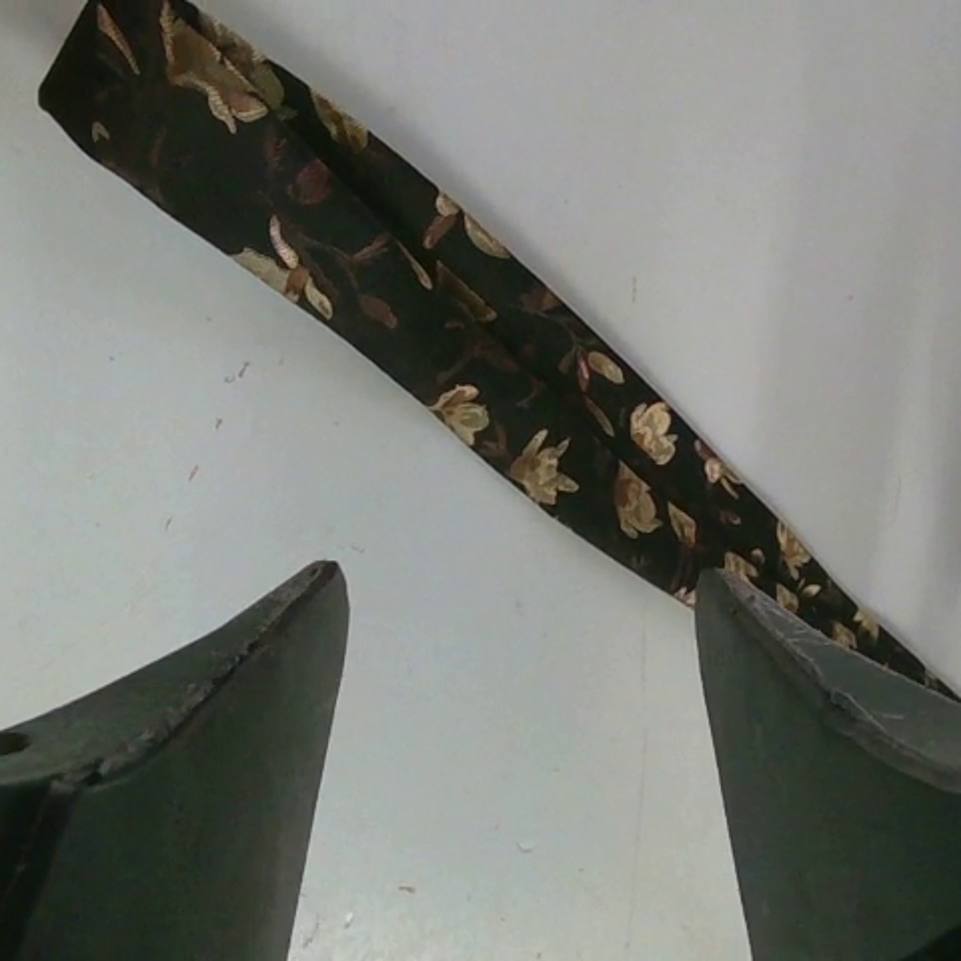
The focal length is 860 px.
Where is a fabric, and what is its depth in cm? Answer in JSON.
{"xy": [251, 159], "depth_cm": 19.3}
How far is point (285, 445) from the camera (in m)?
0.25
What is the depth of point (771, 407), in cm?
39.7
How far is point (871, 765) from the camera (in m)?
0.08
